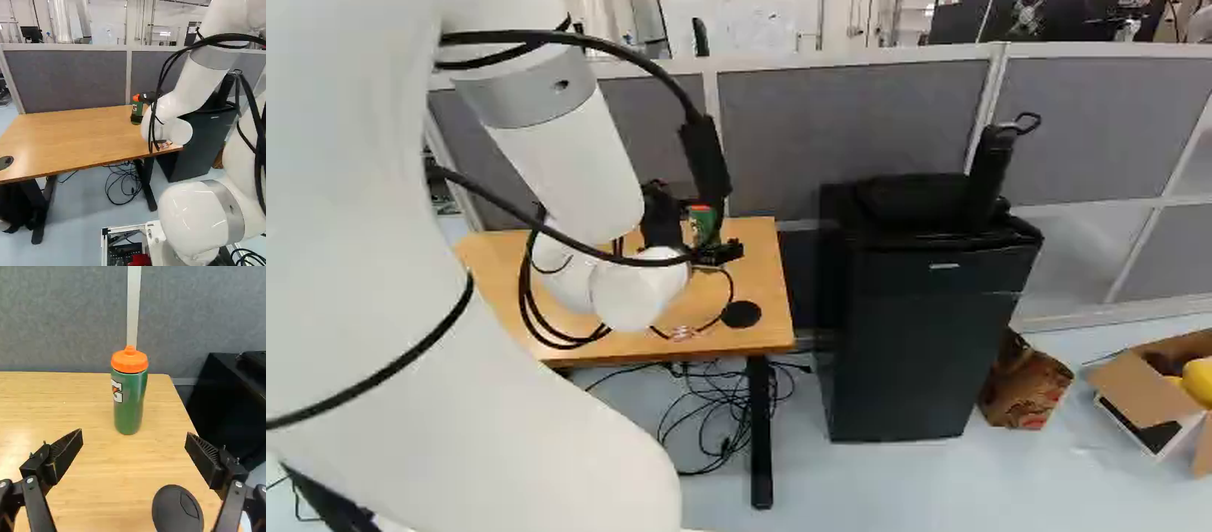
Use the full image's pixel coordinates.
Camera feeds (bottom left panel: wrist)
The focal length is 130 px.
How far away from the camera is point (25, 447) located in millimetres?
318

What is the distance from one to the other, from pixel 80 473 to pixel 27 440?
0.566 feet

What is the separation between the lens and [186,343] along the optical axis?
0.57 m

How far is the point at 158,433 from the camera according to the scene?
14.71 inches

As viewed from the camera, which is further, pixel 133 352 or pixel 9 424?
pixel 9 424

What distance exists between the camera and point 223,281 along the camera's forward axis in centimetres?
44.8

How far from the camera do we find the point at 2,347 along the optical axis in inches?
21.05

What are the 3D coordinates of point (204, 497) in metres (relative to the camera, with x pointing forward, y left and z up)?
(0.260, -0.148, -0.204)

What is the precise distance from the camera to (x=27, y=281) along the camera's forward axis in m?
0.42

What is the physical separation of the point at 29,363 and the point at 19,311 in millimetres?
202

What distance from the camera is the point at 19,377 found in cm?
54.5

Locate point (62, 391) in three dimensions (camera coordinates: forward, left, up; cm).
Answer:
(48.8, 25.8, 2.5)

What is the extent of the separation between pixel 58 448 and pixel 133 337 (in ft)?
1.69

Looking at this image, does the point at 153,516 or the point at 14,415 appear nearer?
the point at 153,516

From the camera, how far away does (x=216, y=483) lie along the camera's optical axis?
0.367 ft

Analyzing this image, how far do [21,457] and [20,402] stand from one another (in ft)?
0.69

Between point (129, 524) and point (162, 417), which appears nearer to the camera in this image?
point (129, 524)
